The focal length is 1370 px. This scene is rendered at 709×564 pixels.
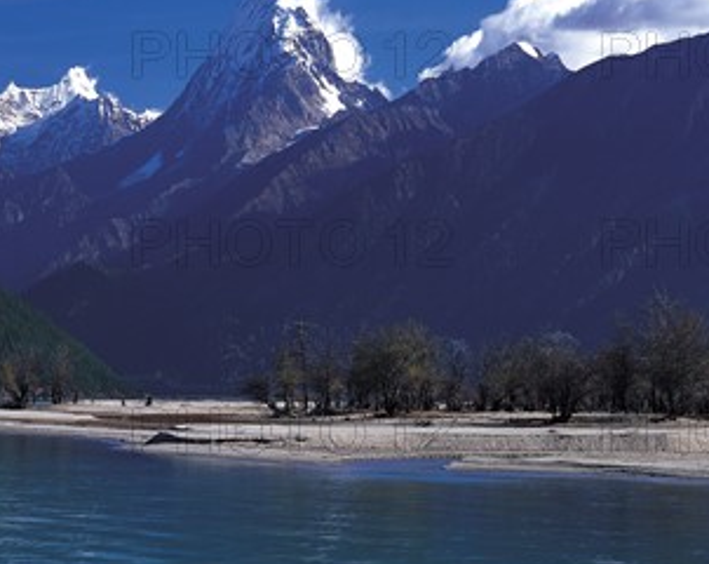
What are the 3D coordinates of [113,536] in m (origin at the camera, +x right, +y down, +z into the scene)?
(-10.14, 10.72, 58.63)

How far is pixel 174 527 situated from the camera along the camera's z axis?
204ft

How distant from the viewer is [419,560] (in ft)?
172

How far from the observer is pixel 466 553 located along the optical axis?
2139 inches

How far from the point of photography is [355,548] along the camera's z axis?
2183 inches

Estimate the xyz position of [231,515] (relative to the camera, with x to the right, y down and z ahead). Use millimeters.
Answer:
(-5976, 11320, 67399)

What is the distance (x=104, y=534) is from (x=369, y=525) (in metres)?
12.2

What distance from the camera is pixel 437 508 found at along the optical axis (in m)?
72.1

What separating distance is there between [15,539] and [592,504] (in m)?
33.0

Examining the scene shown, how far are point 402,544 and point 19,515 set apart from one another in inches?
795

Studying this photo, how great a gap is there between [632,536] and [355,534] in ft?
39.6

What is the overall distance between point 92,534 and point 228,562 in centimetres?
1052

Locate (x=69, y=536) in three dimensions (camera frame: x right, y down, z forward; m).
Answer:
(-11.95, 10.66, 58.29)

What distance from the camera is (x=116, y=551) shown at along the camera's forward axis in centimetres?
5410

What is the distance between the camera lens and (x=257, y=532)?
60.4 m

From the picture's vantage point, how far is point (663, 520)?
221 feet

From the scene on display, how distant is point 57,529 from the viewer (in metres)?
60.9

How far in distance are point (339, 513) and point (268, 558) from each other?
1719 centimetres
